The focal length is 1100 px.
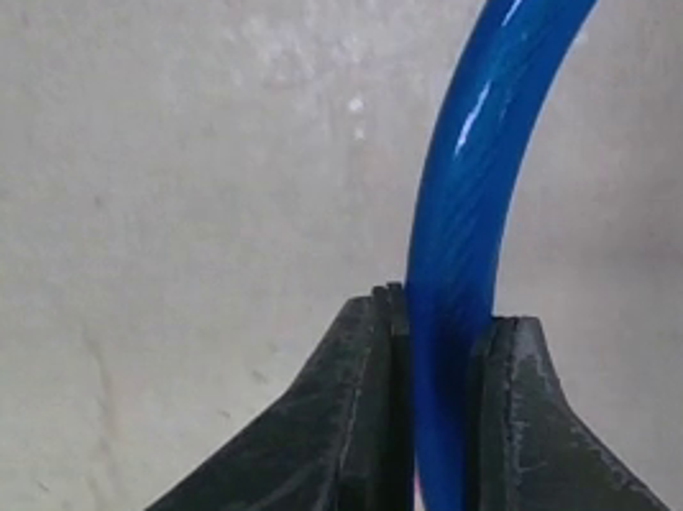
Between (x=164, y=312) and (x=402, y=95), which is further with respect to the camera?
(x=164, y=312)

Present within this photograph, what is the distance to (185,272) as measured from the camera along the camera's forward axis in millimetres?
225

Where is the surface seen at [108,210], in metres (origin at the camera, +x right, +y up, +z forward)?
(-0.045, 0.009, 0.227)

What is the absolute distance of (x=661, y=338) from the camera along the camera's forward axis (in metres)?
0.195

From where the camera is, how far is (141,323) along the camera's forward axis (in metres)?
0.231

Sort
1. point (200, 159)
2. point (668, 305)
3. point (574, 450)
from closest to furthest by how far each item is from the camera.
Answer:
point (574, 450) < point (668, 305) < point (200, 159)

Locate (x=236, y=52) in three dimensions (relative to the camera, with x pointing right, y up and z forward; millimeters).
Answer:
(-19, 38, 209)

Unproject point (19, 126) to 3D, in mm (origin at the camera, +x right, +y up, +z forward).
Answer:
(-63, 26, 229)

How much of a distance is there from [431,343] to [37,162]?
4.78 inches

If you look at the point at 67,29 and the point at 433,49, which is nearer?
the point at 433,49

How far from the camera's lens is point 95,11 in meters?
0.217

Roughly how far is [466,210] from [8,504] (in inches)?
6.23

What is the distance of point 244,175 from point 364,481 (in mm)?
131

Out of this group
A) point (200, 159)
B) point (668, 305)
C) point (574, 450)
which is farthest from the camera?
point (200, 159)

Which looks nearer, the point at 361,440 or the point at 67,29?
the point at 361,440

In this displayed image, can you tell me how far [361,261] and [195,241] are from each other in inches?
1.34

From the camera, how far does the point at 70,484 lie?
0.811ft

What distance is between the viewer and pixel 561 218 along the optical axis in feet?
0.643

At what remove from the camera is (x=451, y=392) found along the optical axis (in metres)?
0.133

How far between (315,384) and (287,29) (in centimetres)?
10.8

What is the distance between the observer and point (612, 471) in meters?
0.089

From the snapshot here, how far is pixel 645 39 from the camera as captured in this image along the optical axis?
183mm

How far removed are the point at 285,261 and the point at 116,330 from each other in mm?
40
